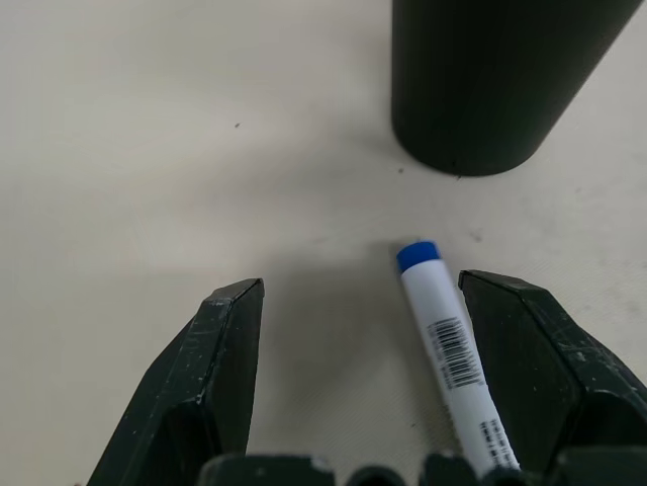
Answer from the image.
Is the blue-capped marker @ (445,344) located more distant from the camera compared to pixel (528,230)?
No

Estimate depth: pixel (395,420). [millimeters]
116mm or so.

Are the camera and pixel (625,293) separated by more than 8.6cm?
Yes

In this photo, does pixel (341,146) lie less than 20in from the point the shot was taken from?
Yes

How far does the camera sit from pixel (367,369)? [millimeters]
Somewhere near 123mm.

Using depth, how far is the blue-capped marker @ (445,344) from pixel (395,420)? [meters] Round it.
I get 0.03m.

